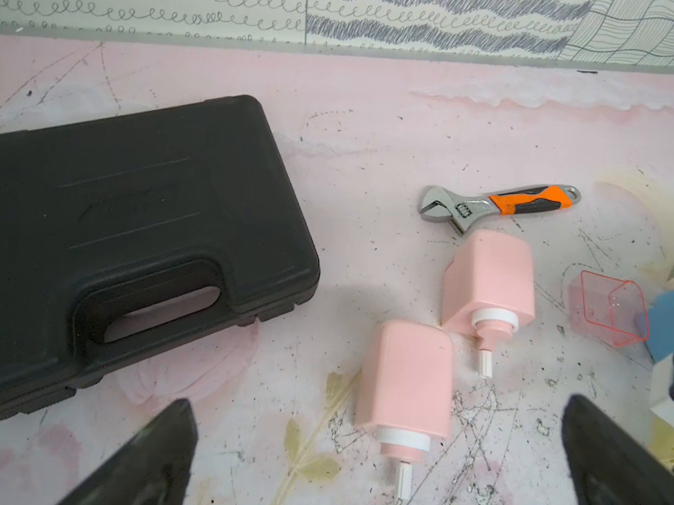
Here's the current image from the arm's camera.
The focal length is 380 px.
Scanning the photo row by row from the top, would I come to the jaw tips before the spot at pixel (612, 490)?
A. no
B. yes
B
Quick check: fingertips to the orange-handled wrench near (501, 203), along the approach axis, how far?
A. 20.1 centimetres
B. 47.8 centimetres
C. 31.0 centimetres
C
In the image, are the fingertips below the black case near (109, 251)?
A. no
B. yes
B
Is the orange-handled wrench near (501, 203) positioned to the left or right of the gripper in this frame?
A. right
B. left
A
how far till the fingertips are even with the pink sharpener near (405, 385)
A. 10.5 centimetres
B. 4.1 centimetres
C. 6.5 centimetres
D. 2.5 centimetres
A
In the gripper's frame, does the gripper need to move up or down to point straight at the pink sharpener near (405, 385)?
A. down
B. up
A
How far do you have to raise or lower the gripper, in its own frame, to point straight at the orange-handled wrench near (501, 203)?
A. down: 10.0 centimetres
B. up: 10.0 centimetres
A
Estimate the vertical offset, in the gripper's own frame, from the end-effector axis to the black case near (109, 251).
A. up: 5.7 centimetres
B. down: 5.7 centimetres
B
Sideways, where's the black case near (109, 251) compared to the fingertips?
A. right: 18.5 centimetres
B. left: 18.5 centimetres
B
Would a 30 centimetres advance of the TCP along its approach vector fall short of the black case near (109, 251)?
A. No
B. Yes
A
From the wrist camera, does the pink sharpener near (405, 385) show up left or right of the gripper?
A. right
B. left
A
